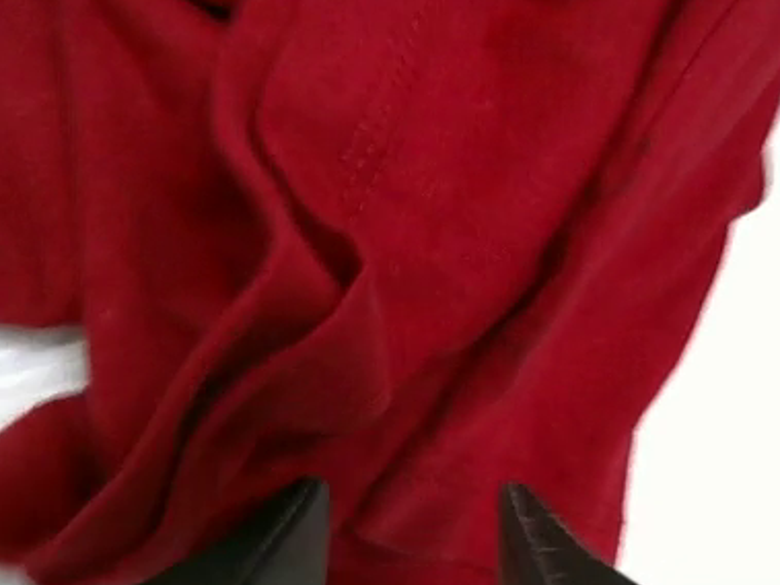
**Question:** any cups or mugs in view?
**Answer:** No, none in view

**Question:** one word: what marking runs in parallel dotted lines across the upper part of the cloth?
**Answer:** Stitching

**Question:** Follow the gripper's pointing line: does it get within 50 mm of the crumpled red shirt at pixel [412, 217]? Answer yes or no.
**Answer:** Yes.

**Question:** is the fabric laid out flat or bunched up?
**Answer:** Bunched up and wrinkled

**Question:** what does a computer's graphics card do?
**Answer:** It processes and renders images for output to a display.

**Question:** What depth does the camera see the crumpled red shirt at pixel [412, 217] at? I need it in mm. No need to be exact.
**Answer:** About 144 mm.

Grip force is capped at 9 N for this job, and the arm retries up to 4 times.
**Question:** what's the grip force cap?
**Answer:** The grip force is capped at 9 N.

